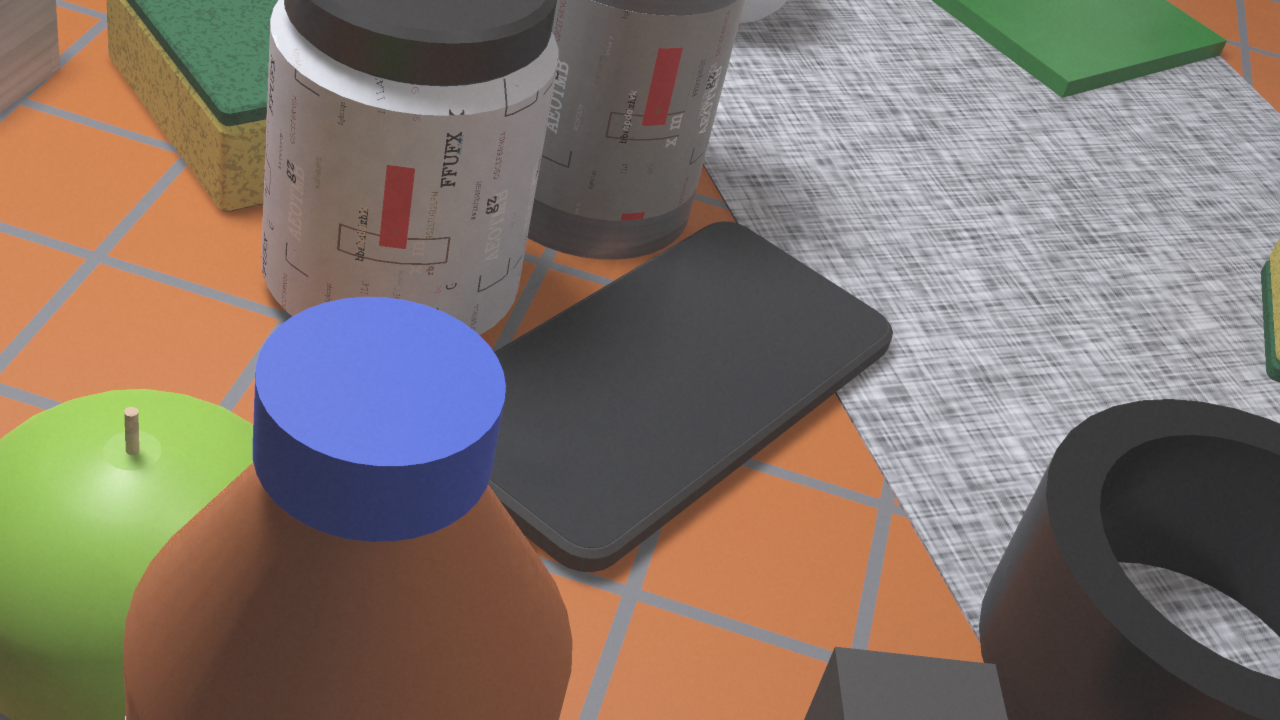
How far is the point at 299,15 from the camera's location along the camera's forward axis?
14.88 inches

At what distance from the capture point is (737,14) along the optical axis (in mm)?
449

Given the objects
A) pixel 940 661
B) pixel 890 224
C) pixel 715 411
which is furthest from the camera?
pixel 890 224

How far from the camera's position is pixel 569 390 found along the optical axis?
0.423 meters

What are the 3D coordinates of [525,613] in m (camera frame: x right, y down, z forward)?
(-0.015, 0.034, 0.214)

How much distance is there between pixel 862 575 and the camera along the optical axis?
1.329 feet

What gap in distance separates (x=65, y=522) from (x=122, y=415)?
0.088 feet

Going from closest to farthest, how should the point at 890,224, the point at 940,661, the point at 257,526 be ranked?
the point at 257,526 → the point at 940,661 → the point at 890,224

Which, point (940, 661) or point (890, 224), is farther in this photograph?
point (890, 224)

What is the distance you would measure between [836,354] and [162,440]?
0.695 feet

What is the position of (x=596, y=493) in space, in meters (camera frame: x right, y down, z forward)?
(-0.011, 0.033, 0.396)

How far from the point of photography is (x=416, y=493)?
0.186 meters

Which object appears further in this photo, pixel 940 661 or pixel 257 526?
pixel 940 661

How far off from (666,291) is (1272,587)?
7.16 inches

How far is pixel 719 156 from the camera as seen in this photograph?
21.09 inches

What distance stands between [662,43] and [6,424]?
0.196 metres

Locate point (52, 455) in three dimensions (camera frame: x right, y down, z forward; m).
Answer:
(-0.110, 0.018, 0.298)

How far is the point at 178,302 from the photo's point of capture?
17.07 inches

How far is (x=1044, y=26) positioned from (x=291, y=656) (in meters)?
0.514

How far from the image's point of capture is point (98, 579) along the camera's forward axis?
28.7cm

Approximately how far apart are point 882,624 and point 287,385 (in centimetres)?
23.8

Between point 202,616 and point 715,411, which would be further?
point 715,411

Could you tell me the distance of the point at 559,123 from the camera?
0.455 metres
